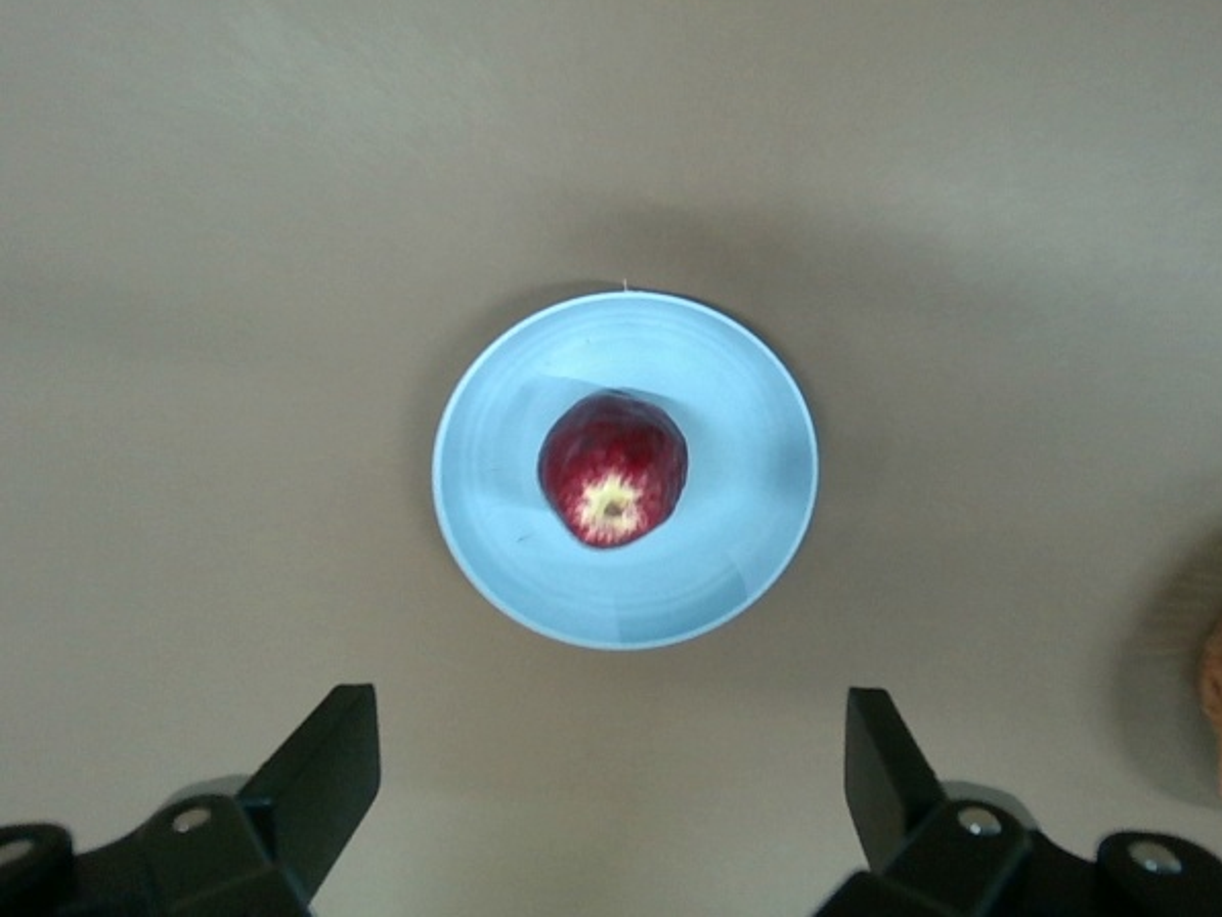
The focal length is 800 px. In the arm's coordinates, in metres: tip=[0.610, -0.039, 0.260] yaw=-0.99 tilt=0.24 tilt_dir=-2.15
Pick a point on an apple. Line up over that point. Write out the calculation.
Apple: at (615, 465)
Going straight down, the gripper lands at: (595, 450)
Offset right in the picture ~ 0.008 m
Offset up in the picture ~ -0.005 m
Picture right, in the arm's axes = (cos(yaw), sin(yaw)) = (cos(-0.99), sin(-0.99)) = (0.549, -0.836)
Picture up, in the arm's axes = (-sin(yaw), cos(yaw)) = (0.836, 0.549)
Move = offset right * picture right + offset up * picture up = 0.008 * (0.549, -0.836) + (-0.005) * (0.836, 0.549) = (0.000, -0.009) m
Goal = tip + move = (0.610, -0.039) + (0.000, -0.009) = (0.610, -0.048) m
Distance to move = sqrt(0.000**2 + (-0.009)**2) = 0.009 m
Lined up to begin with (within 0.02 m)? 0.009 < 0.02, so yes
